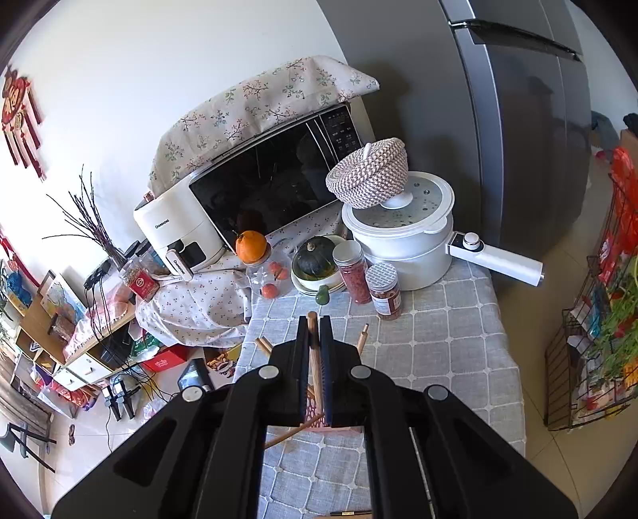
Of the two, the spot at (x=129, y=244) and the spot at (x=266, y=117), which is closest to the camera?
Answer:
The spot at (x=266, y=117).
What's the distance from my viewpoint to the spot at (x=274, y=74)? A rough figure will do.
Answer:
~43 cm.
Find which of the spot at (x=169, y=155) and the spot at (x=492, y=422) lies farther from the camera.
Answer:
The spot at (x=169, y=155).
Determine the distance from the spot at (x=274, y=74) to the spot at (x=169, y=155). A rough figure will do.
Answer:
~30 cm.
